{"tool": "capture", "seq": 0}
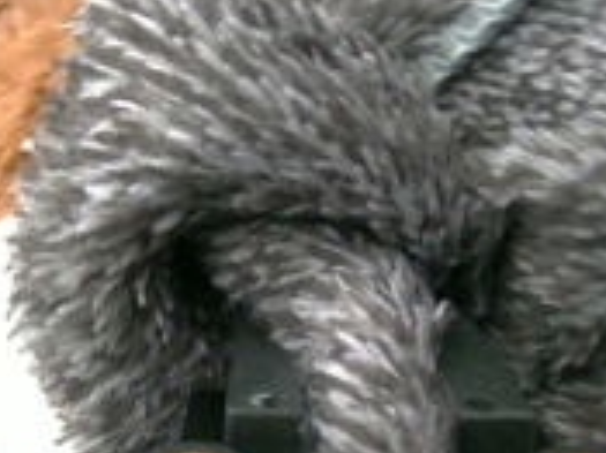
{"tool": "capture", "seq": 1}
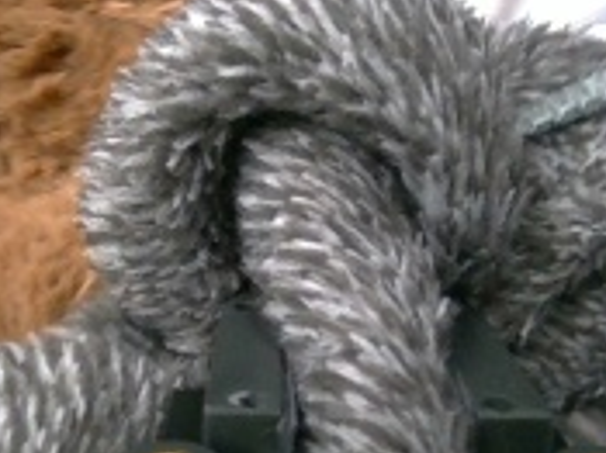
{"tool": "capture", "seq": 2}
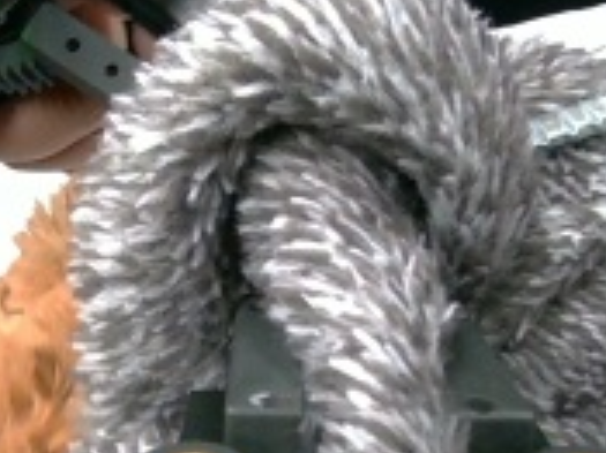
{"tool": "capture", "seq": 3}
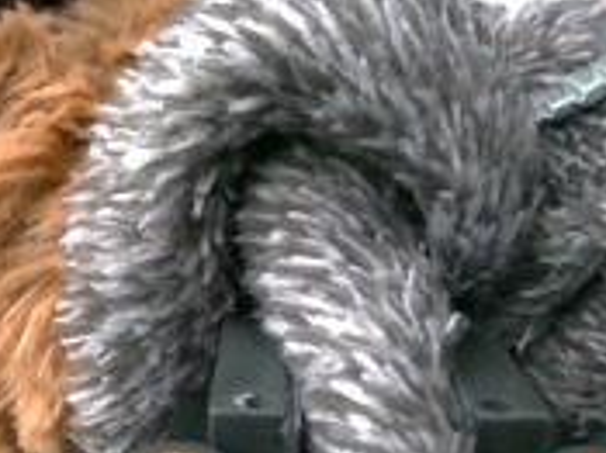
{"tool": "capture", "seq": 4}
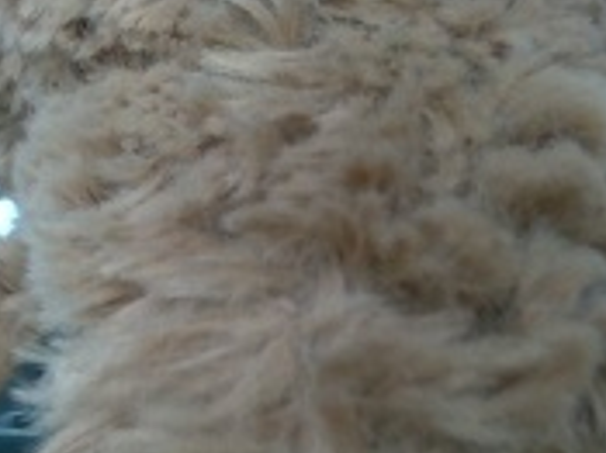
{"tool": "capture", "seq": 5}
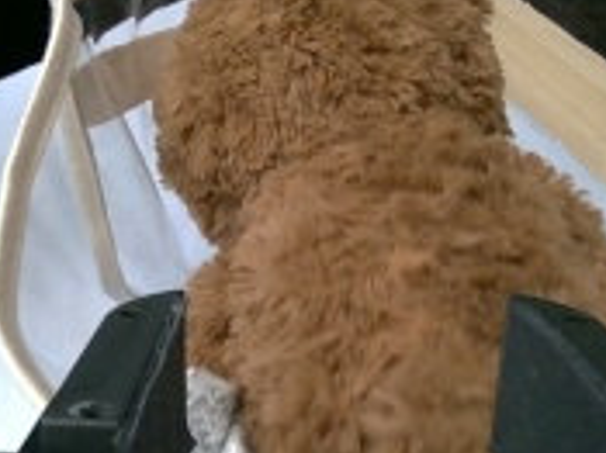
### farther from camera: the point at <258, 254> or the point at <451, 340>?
The point at <258, 254>.

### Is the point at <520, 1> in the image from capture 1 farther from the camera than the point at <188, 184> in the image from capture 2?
Yes.

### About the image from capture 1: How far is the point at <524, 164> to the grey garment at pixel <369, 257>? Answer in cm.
2.8 cm.

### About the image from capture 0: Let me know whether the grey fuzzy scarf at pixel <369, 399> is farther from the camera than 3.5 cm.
Yes.

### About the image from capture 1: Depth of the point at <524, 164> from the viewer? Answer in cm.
10.0 cm.

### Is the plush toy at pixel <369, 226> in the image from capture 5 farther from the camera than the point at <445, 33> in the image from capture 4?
Yes.

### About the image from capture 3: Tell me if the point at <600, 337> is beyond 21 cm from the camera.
No.

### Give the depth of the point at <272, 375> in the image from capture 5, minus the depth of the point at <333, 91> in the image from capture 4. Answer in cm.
11.4 cm.

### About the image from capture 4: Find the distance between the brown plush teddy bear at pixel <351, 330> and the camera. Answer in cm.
7.1 cm.

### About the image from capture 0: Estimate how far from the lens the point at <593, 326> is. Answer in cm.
9.6 cm.

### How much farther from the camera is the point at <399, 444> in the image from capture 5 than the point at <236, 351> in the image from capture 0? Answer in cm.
7.8 cm.

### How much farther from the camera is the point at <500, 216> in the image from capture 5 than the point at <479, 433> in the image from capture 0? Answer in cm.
12.7 cm.

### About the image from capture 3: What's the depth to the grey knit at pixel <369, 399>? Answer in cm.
7.5 cm.

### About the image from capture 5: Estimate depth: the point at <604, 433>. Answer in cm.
7.4 cm.

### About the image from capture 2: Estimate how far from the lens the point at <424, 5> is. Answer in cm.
9.1 cm.

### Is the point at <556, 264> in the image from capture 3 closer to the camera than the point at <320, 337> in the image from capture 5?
Yes.

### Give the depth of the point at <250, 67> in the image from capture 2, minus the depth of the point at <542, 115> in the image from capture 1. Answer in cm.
-2.4 cm.

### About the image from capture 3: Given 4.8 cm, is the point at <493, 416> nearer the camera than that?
No.

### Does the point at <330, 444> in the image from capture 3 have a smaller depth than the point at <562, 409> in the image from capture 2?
Yes.

